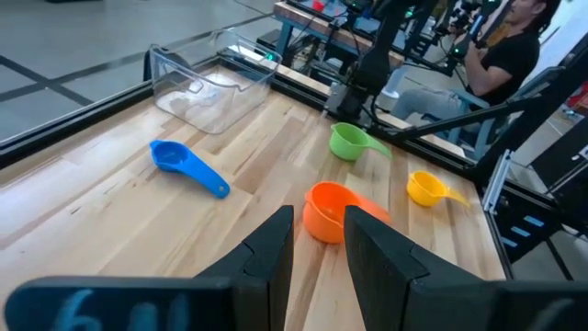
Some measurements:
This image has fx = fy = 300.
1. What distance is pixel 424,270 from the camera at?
62 mm.
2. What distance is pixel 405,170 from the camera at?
682 mm.
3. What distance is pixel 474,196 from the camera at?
700 mm.
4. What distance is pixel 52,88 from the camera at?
1765 mm.
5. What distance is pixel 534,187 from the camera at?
3136 mm.
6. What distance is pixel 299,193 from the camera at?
505 mm.
